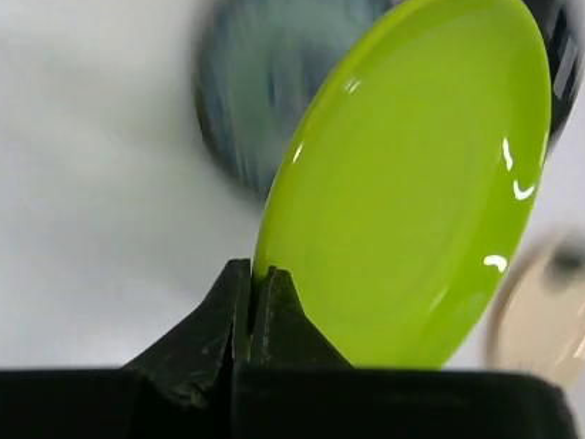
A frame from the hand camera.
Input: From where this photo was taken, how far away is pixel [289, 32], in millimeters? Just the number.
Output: 314
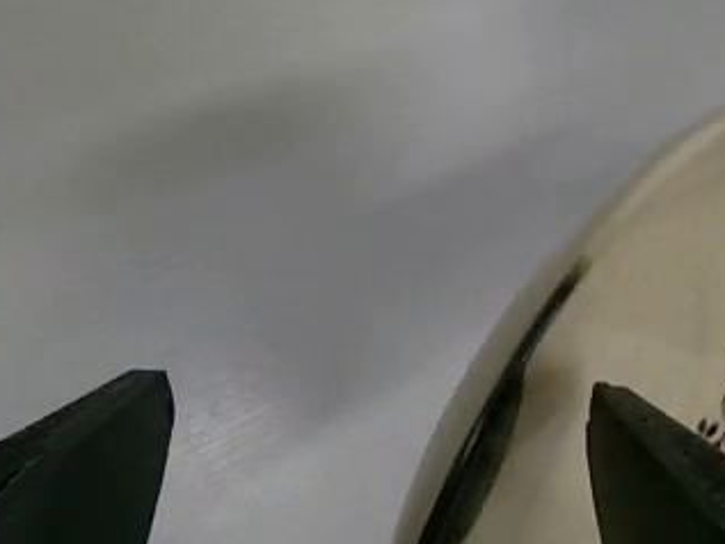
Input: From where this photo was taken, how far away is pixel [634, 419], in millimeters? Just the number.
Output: 119
